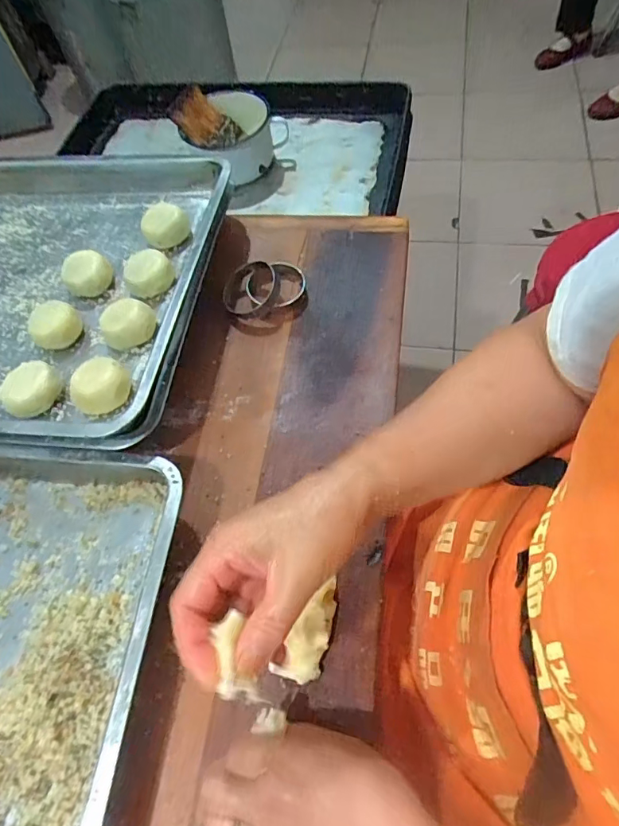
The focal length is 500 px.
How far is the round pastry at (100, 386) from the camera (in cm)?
46.6
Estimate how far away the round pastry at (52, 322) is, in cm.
51.7
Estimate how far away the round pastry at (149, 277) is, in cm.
53.8
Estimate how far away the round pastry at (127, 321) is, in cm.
50.4
